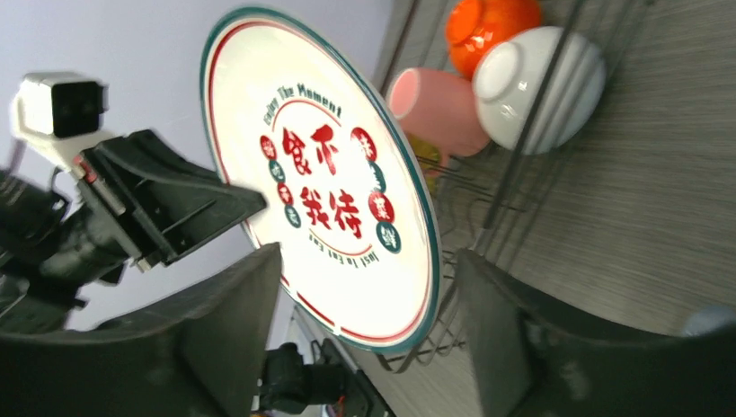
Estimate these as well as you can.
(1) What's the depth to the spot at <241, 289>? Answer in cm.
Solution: About 10.0 centimeters.
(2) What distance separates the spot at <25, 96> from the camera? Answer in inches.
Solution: Close to 11.2 inches.
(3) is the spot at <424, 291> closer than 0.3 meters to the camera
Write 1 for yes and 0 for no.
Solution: 1
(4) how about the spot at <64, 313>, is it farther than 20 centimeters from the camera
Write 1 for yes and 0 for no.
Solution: 1
